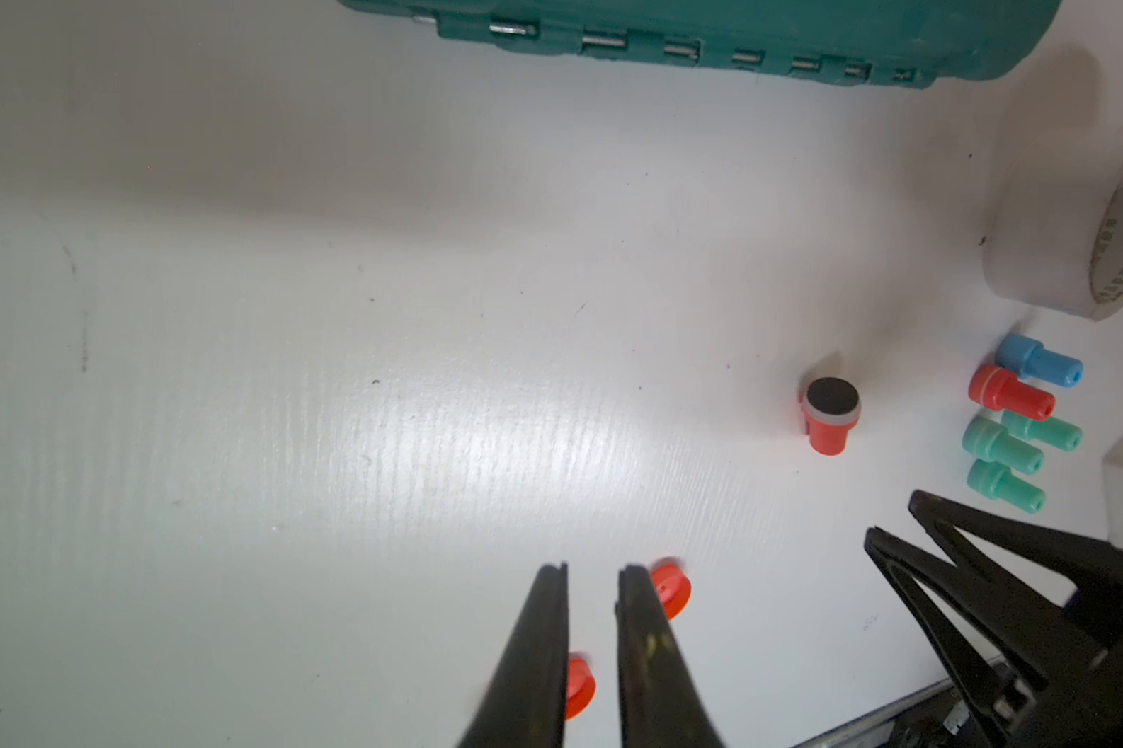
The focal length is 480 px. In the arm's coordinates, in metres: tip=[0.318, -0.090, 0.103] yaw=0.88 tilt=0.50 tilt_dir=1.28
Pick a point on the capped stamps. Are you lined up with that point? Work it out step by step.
Capped stamps: at (1004, 442)
Spot straight below the gripper: (482, 406)
Offset right in the picture ≈ 0.338 m
Offset up in the picture ≈ -0.085 m
Picture right, in the arm's axes = (cos(yaw), sin(yaw)) = (cos(0.88), sin(0.88)) = (0.637, 0.771)
Picture up, in the arm's axes = (-sin(yaw), cos(yaw)) = (-0.771, 0.637)
Move = offset right × picture right + offset up × picture up = 0.338 × (0.637, 0.771) + (-0.085) × (-0.771, 0.637) = (0.281, 0.206) m
Goal = tip + move = (0.318, -0.090) + (0.281, 0.206) = (0.599, 0.116) m
Distance to move = √(0.281² + 0.206²) = 0.348 m
Lined up (within 0.02 m)? 0.348 ≥ 0.02, so no
